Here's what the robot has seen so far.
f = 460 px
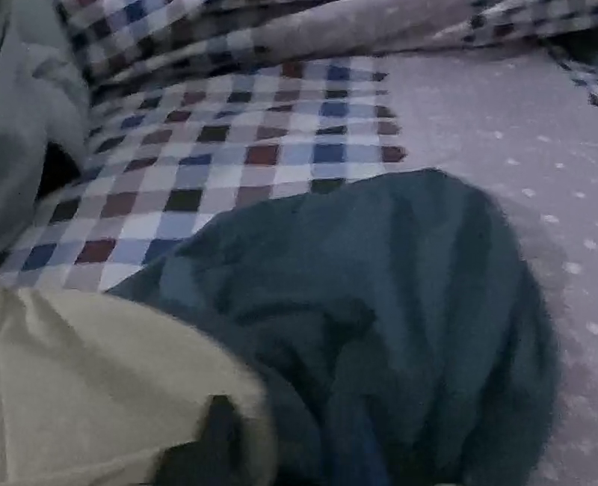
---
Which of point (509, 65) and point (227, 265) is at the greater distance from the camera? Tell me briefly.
point (509, 65)
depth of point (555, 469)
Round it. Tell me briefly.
Depth: 6 inches.
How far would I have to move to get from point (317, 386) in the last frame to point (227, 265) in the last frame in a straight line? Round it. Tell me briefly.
About 3 inches, straight-line.
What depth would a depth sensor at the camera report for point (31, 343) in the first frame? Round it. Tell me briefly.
Maybe 6 inches.
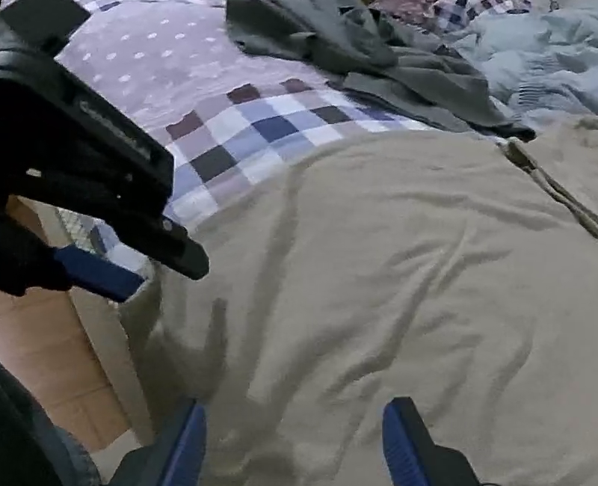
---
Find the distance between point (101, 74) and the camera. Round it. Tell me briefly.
15 inches, roughly.
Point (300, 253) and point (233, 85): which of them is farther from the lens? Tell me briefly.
Point (233, 85) is further away.
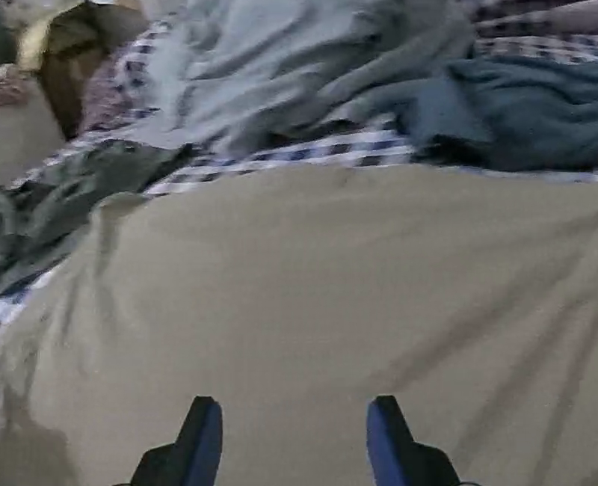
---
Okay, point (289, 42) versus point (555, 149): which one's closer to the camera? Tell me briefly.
Going with point (555, 149).
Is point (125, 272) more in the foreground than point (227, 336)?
no
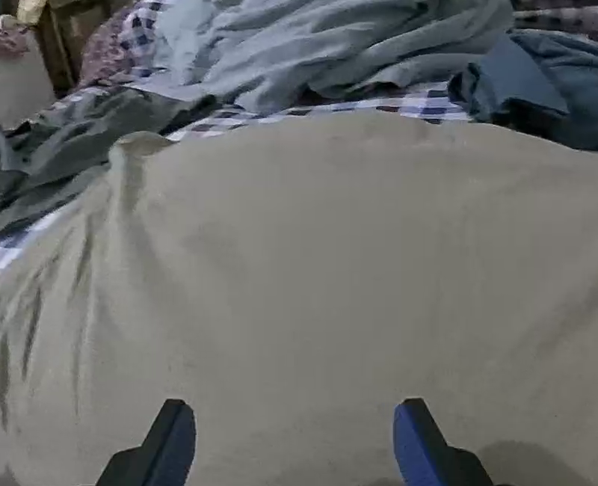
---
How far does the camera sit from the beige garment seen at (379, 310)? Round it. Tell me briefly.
I'd say 8 inches.
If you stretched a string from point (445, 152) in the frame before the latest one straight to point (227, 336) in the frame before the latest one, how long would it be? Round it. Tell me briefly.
Looks like 10 inches.
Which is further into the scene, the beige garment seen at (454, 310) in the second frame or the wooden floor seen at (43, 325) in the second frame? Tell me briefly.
The wooden floor lies farther out.
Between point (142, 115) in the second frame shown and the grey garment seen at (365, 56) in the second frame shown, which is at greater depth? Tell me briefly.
The grey garment seen at (365, 56) in the second frame shown, by depth.
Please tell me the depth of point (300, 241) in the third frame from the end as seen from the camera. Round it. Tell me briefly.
The camera is 10 inches from point (300, 241) in the third frame from the end.
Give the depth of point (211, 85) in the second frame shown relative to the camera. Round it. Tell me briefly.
It's 13 inches away.
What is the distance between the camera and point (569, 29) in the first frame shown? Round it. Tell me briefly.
That's 19 inches.
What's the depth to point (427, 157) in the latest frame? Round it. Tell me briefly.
11 inches, roughly.
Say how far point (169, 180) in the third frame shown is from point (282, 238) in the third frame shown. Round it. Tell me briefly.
approx 12 inches
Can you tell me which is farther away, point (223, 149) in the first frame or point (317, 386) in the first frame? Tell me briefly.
That's point (223, 149) in the first frame.
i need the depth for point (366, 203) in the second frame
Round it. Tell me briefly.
I'd say 10 inches.
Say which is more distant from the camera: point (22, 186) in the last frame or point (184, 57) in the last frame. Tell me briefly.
Point (184, 57) in the last frame is deeper.
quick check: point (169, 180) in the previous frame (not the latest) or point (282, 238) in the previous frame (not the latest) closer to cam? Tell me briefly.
I'd say point (282, 238) in the previous frame (not the latest).
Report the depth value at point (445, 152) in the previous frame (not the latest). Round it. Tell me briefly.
Depth: 15 inches.
